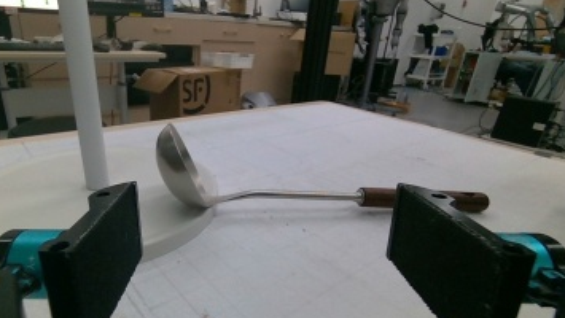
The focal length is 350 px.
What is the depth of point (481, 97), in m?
4.483
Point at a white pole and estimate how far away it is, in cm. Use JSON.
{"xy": [74, 16], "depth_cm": 24.0}
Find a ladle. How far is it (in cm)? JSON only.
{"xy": [177, 167], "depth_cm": 25.1}
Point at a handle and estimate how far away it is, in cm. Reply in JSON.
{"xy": [471, 201], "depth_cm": 30.6}
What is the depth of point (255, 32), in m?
3.090
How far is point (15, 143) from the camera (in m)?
0.414
